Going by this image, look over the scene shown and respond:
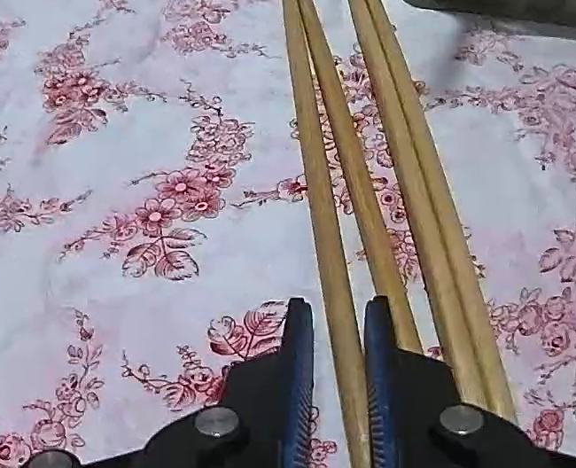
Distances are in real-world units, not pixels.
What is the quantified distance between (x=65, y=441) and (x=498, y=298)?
4.62 inches

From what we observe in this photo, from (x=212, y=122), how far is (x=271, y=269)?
5.6 cm

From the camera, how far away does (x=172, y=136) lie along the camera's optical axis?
0.546 ft

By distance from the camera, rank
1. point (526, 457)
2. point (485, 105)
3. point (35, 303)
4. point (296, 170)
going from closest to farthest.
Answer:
point (526, 457) → point (35, 303) → point (296, 170) → point (485, 105)

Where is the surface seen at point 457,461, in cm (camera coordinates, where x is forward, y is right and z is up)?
(7.2, 2.4, -3.4)

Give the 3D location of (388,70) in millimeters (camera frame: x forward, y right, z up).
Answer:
(184, 35, 57)

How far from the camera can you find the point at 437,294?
0.453 feet

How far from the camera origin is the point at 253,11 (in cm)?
20.6

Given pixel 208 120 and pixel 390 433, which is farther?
pixel 208 120

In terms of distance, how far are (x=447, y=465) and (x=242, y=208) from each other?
98 mm

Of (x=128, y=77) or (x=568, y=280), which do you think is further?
(x=128, y=77)

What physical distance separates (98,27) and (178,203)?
93mm

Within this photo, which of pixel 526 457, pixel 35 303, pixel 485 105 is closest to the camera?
pixel 526 457

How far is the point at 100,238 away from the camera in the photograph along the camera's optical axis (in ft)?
0.476

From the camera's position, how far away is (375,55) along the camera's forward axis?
0.188 meters

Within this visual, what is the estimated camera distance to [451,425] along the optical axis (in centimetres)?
7.7

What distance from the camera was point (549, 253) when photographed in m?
0.151

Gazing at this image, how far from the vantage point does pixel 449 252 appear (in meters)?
0.144

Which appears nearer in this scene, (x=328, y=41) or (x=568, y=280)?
(x=568, y=280)

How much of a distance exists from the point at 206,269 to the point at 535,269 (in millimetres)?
93

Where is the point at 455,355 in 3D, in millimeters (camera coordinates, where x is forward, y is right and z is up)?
(129, 41, -31)

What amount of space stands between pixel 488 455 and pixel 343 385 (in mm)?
60

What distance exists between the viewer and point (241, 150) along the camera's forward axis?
0.542ft
